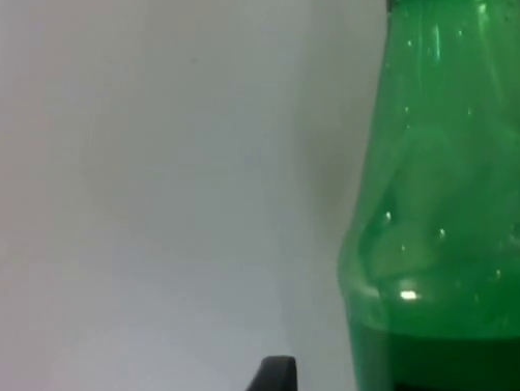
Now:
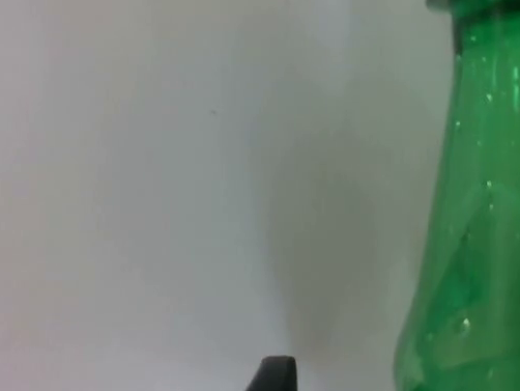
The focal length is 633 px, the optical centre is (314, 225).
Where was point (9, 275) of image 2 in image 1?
[17, 197]
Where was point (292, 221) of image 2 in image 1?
[262, 156]
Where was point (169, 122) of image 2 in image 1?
[157, 68]
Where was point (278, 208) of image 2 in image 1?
[249, 145]
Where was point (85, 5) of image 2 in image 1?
out of view
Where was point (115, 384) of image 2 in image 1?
[108, 293]
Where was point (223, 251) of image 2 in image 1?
[202, 181]
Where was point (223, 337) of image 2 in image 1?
[201, 255]
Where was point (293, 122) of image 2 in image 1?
[264, 71]
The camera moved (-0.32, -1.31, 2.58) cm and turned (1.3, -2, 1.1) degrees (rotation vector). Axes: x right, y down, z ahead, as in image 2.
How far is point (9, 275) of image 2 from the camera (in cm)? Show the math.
In image 1: (17, 197)
Lens distortion: small
Corrected for the turn = (17, 197) rotated by (-1.3, 2, -1.1) degrees = (43, 217)
Disparity in y = 217 - 275 = -58 px
Pixels from centre = 217 - 225 = -8 px
Depth = (focal length * move down - pixels from centre * move ahead) / disparity = (633 * (-1.31) - (-8) * 2.58) / (-58) = (-829.23 - (-20.64)) / (-58) = -808.59 / (-58) = 13.9 cm
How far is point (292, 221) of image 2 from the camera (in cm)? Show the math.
In image 1: (262, 156)
Lens distortion: small
Corrected for the turn = (262, 156) rotated by (-1.3, 2, -1.1) degrees = (283, 171)
Disparity in y = 171 - 221 = -50 px
Pixels from centre = 171 - 225 = -54 px
Depth = (focal length * move down - pixels from centre * move ahead) / disparity = (633 * (-1.31) - (-54) * 2.58) / (-50) = (-829.23 - (-139.32)) / (-50) = -689.91 / (-50) = 13.8 cm
